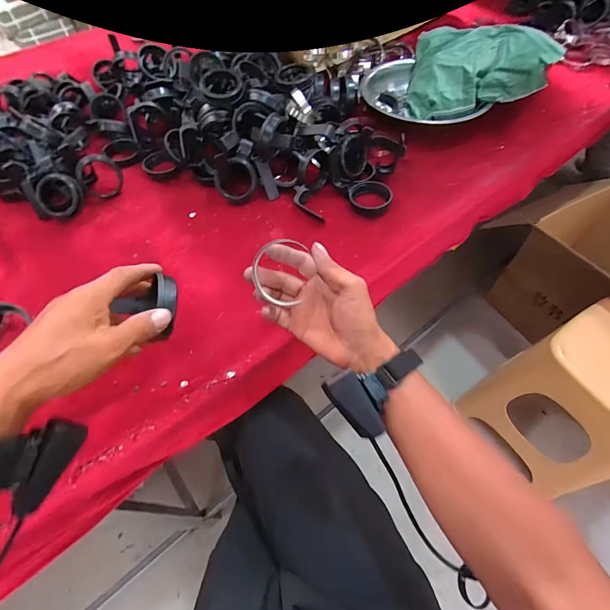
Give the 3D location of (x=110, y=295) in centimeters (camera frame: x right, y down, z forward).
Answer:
(-17.2, -0.9, 30.9)

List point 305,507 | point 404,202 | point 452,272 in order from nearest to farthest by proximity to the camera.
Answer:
point 305,507, point 404,202, point 452,272

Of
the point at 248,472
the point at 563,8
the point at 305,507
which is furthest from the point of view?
the point at 563,8

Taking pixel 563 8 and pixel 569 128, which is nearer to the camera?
pixel 569 128

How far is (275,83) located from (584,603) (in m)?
0.768

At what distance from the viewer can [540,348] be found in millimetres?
755

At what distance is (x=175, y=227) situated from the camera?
1.902 feet

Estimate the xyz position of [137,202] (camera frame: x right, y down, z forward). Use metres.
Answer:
(-0.292, -0.179, 0.612)

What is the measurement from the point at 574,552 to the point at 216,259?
0.513 m

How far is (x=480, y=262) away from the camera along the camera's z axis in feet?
3.646

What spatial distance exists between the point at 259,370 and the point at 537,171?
622 millimetres

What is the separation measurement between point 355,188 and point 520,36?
0.456 m

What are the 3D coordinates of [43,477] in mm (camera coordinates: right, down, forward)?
(-205, 135, 273)

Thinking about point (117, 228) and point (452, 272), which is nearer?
point (117, 228)

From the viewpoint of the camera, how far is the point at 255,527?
1.533ft

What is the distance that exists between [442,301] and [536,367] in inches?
17.68

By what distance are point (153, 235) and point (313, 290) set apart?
1.033ft

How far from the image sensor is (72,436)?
28.9cm

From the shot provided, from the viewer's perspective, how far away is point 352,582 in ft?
1.294

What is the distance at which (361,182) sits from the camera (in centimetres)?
59.9

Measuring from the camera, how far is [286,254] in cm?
39.9

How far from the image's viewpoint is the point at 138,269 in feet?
1.126

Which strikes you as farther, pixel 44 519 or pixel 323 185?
pixel 323 185
